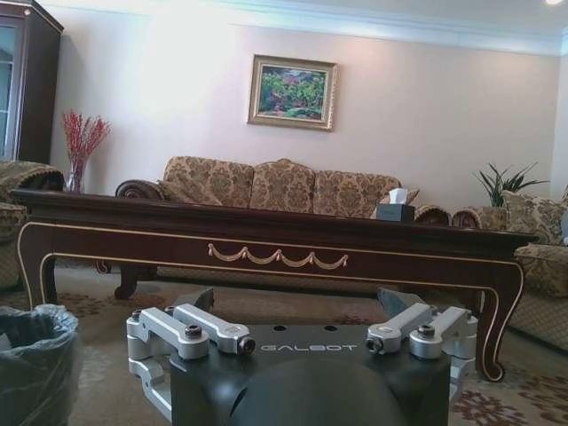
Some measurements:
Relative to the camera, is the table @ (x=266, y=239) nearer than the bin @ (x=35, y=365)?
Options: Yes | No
No
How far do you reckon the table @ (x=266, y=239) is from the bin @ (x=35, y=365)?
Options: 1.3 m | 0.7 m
0.7 m
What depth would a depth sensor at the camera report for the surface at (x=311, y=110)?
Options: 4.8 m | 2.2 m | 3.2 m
3.2 m
